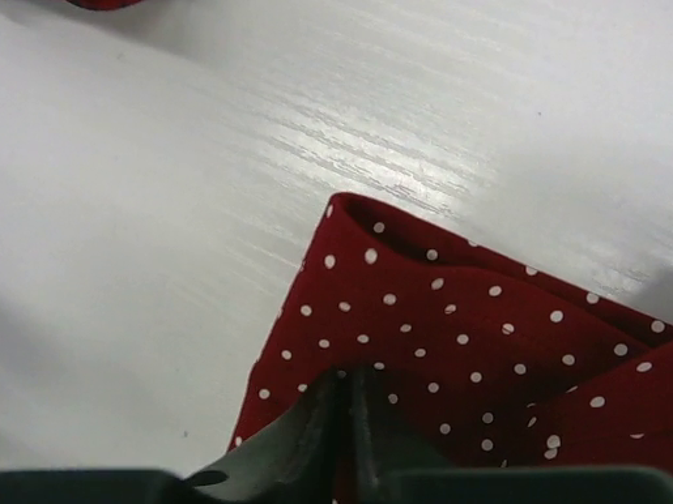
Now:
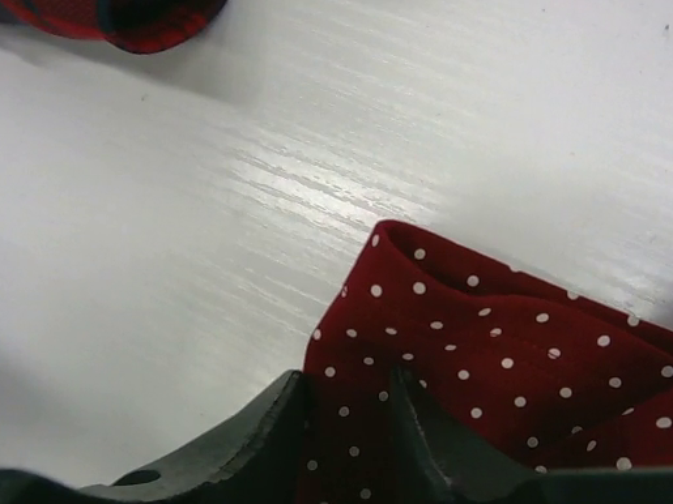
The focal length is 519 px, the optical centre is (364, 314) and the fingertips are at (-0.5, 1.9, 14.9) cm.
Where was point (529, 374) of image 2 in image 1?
[484, 349]
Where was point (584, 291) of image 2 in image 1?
[544, 266]
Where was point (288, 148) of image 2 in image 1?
[256, 107]
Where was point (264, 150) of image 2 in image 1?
[233, 110]
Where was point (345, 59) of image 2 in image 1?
[311, 14]
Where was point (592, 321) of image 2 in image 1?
[546, 296]
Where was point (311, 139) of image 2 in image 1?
[278, 98]
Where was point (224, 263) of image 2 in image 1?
[198, 223]
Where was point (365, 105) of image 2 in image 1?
[331, 63]
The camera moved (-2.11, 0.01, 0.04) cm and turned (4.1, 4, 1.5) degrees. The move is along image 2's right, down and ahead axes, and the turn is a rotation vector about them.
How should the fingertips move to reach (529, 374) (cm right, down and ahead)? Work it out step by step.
Match in image 1: (484, 349)
Lens distortion: small
Without the rotation = (484, 349) rotated by (-4.1, -4, -1.5) degrees = (448, 383)
Disparity in x = 448 − 529 = -81 px
Pixels from centre = 448 − 364 = 84 px
Depth = (focal length × move right − pixels from centre × move ahead) / disparity = (519 × (-2.11) − 84 × 0.04) / (-81) = (-1095.09 − 3.36) / (-81) = -1098.45 / (-81) = 13.6 cm
Right of the camera = (x − centre x) × depth / focal length = (529 − 364) × 13.6 / 519 = 4.3 cm
Down from the camera = (y − centre y) × depth / focal length = (374 − 314) × 13.6 / 519 = 1.6 cm
From the fingertips = (right, down, depth) − fingertips = (4.3, 1.6, 13.6) − (-0.5, 1.9, 14.9) = (4.8, -0.3, -1.3) cm
Would the fingertips close on that exact spot? maybe
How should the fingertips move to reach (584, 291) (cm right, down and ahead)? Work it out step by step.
Match in image 1: (544, 266)
Lens distortion: small
Without the rotation = (544, 266) rotated by (-4.1, -4, -1.5) degrees = (503, 300)
Disparity in x = 503 − 584 = -81 px
Pixels from centre = 503 − 364 = 139 px
Depth = (focal length × move right − pixels from centre × move ahead) / disparity = (519 × (-2.11) − 139 × 0.04) / (-81) = (-1095.09 − 5.56) / (-81) = -1100.65 / (-81) = 13.6 cm
Right of the camera = (x − centre x) × depth / focal length = (584 − 364) × 13.6 / 519 = 5.8 cm
Down from the camera = (y − centre y) × depth / focal length = (291 − 314) × 13.6 / 519 = -0.6 cm
From the fingertips = (right, down, depth) − fingertips = (5.8, -0.6, 13.6) − (-0.5, 1.9, 14.9) = (6.3, -2.5, -1.3) cm
Would the fingertips close on that exact spot? no
